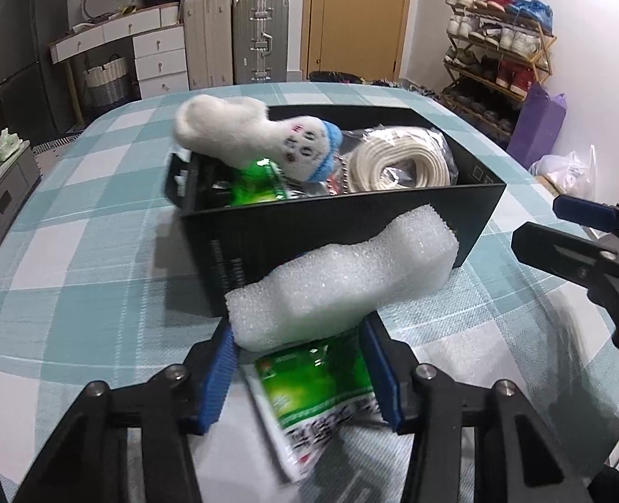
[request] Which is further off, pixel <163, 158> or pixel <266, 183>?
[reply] Pixel <163, 158>
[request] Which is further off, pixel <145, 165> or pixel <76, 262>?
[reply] Pixel <145, 165>
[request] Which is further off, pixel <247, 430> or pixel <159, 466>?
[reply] Pixel <247, 430>
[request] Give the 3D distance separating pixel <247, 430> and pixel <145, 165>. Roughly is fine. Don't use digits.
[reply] Eleven inches
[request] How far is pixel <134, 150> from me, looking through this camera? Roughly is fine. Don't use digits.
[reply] Eleven inches
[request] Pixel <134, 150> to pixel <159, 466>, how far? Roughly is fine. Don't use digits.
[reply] Fourteen inches
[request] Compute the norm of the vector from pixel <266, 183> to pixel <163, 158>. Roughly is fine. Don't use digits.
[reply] Seven inches
